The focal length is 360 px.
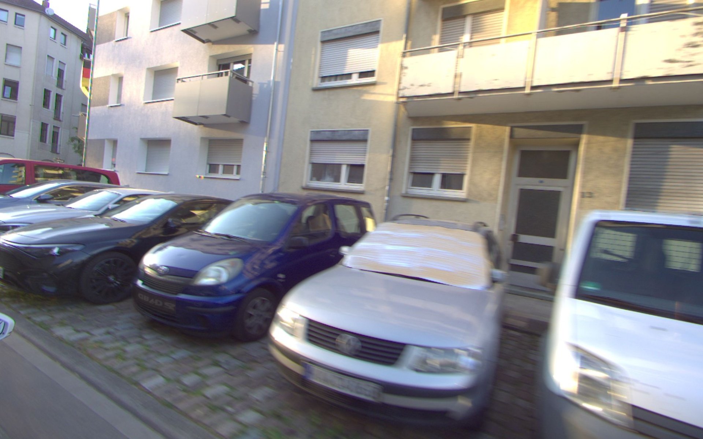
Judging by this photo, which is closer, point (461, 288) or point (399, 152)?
point (461, 288)

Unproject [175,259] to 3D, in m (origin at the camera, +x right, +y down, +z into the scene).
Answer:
(-1.87, 0.31, 3.81)

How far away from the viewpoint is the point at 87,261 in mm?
4443

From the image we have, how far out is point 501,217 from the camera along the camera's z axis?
7886 mm

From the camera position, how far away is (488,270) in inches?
133

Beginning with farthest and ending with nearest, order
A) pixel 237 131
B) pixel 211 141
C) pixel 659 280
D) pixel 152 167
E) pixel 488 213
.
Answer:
pixel 152 167 > pixel 211 141 > pixel 237 131 > pixel 488 213 > pixel 659 280

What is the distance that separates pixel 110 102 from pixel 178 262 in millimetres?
16613

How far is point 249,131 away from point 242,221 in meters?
7.66

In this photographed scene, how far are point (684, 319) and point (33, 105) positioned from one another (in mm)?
50901

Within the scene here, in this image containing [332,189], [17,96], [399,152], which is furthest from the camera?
[17,96]

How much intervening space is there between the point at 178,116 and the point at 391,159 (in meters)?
7.63

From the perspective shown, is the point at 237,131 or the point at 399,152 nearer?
the point at 399,152

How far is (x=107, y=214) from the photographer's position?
5988mm

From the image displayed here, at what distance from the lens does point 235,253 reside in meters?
3.87

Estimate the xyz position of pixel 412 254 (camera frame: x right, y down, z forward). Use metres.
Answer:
(0.58, 0.24, 3.52)

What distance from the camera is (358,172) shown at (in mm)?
14940

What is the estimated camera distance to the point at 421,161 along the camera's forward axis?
889cm

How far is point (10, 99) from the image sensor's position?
36104 mm

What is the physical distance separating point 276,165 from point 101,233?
6882 millimetres

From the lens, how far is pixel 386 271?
3314 millimetres

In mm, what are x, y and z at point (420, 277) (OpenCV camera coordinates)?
(589, 405, 3166)

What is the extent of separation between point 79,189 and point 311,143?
598 cm

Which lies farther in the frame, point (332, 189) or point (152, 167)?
point (152, 167)
